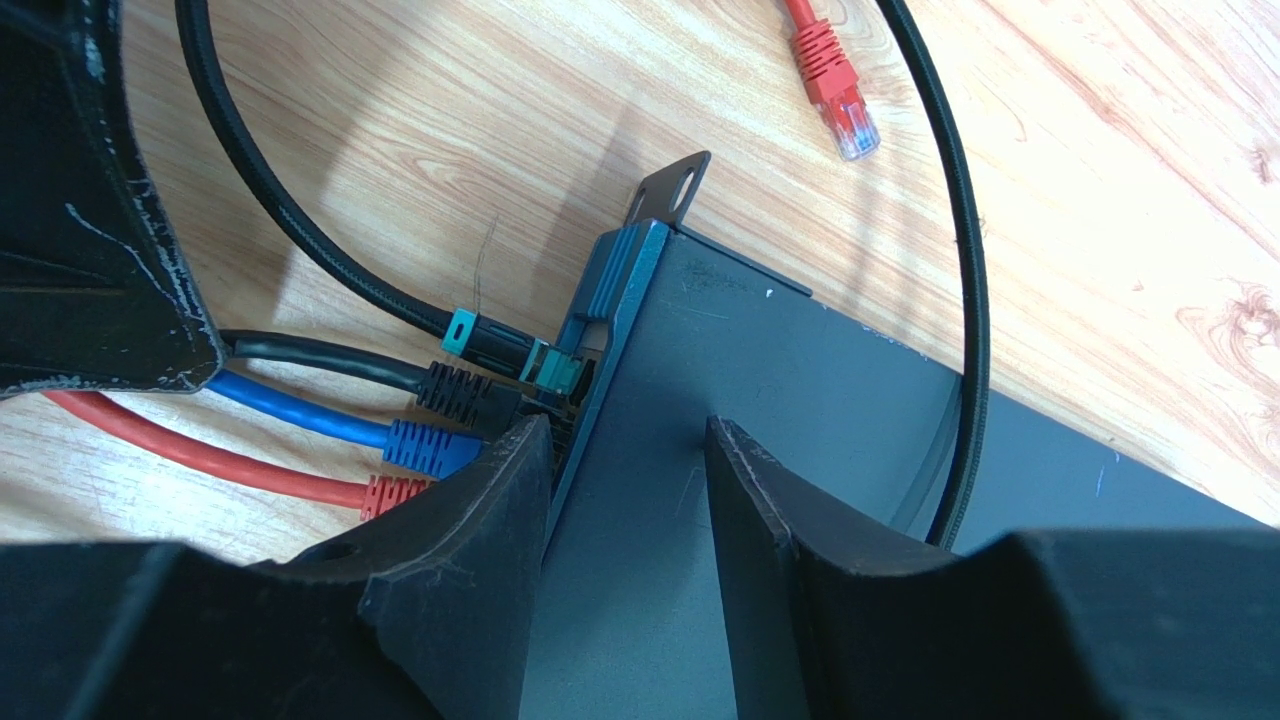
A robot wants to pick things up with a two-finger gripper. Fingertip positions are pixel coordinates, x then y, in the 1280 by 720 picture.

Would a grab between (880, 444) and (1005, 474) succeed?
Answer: Yes

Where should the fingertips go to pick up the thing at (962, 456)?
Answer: [[922, 408], [994, 436]]

